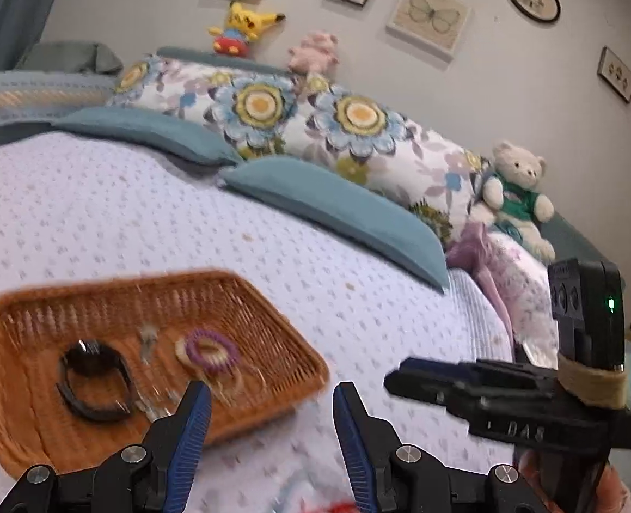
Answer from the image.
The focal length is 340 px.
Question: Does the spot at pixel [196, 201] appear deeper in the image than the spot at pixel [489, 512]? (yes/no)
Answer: yes

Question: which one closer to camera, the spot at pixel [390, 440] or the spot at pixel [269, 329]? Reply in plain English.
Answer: The spot at pixel [390, 440] sits closer.

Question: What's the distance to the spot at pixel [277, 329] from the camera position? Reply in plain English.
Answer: Maybe 345 millimeters.

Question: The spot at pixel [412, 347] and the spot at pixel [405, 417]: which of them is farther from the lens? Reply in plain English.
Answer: That's the spot at pixel [412, 347].

